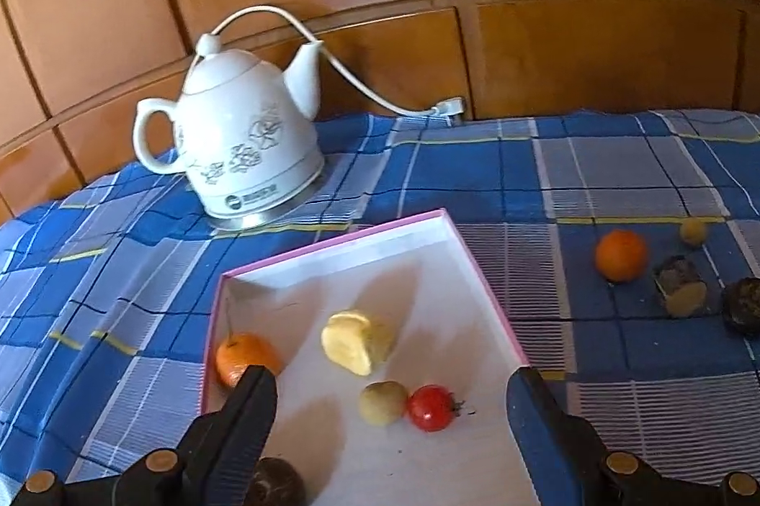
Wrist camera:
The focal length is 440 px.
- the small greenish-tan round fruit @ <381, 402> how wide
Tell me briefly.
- Maybe 0.026 metres.
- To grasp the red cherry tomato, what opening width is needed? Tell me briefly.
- Somewhere near 0.026 metres.
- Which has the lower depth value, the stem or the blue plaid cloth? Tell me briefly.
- the blue plaid cloth
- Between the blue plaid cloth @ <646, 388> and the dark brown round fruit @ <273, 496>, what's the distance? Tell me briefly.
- Estimated: 0.219 metres.
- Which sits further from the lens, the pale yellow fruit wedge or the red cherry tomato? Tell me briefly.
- The pale yellow fruit wedge, it's more distant.
